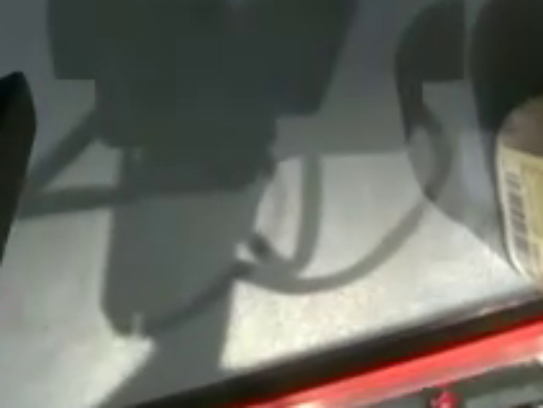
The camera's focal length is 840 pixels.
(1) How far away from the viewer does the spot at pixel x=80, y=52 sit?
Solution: Measured from the camera, the spot at pixel x=80, y=52 is 8.6 in away.
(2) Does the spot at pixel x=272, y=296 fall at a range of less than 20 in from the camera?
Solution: yes
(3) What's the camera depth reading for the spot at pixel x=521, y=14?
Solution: The spot at pixel x=521, y=14 appears at a camera distance of 9.0 in.
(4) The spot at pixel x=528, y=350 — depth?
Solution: From the viewpoint of this photo, the spot at pixel x=528, y=350 is 9.8 in away.
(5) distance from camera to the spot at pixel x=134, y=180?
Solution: The estimated depth of the spot at pixel x=134, y=180 from the camera is 8.8 in.
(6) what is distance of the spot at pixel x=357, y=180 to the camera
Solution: Judging by eye, the spot at pixel x=357, y=180 is 9.1 in from the camera.
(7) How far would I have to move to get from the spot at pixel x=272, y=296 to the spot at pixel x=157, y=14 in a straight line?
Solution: Measured point to point, the spot at pixel x=272, y=296 and the spot at pixel x=157, y=14 are 3.2 in apart.
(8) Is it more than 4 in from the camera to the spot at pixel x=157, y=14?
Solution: yes
